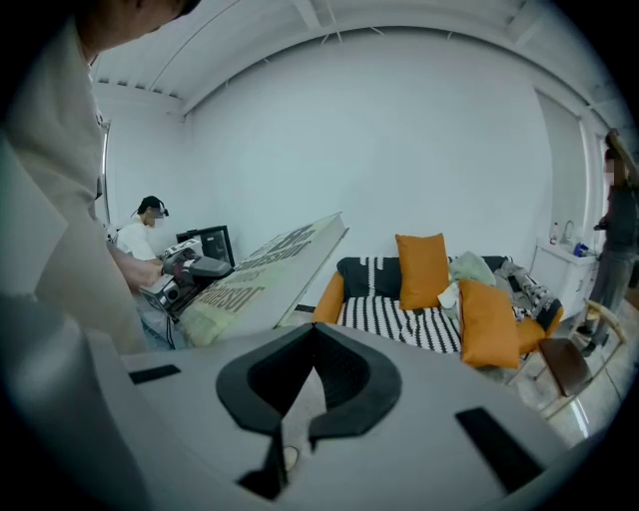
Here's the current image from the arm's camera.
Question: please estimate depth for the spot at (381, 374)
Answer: 4.9 cm

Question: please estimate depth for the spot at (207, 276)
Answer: 21.8 cm

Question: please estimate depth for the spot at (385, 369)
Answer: 5.2 cm

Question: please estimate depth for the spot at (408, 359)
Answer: 5.6 cm

